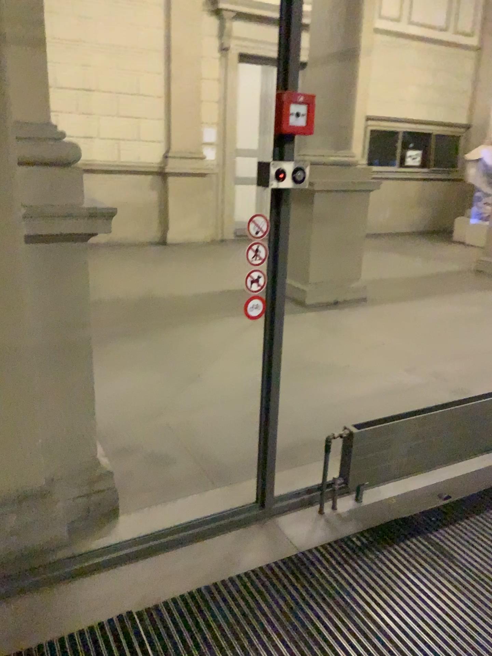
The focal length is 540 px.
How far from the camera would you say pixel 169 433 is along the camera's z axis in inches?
123

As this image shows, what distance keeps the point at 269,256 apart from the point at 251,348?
2.45m

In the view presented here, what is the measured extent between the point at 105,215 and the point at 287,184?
0.68m

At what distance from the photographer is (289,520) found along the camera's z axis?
7.77 feet

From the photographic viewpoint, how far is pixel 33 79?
1.91 m

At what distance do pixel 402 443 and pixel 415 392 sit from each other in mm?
1268

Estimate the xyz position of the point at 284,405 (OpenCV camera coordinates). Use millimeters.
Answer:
(250, 532, 3439)

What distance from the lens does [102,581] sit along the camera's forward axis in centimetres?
199

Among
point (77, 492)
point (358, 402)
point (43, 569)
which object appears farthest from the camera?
point (358, 402)

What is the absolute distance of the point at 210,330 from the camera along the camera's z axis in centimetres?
487

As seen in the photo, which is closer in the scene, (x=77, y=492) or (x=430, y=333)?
(x=77, y=492)

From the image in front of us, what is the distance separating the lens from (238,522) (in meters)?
2.32

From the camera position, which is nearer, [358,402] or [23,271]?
[23,271]

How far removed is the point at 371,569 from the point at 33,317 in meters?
1.60

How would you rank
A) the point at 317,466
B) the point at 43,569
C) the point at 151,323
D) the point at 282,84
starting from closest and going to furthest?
the point at 282,84, the point at 43,569, the point at 317,466, the point at 151,323

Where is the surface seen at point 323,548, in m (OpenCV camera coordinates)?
(0.32, 0.92, 2.20)

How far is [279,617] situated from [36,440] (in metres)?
1.11

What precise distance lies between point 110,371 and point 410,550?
2424 mm

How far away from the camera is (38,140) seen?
6.27 ft

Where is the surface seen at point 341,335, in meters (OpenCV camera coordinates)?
(0.87, 0.13, 4.91)

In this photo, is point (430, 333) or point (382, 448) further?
point (430, 333)

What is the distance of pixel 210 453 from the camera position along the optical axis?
2.92m

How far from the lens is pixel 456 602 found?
1.96 m
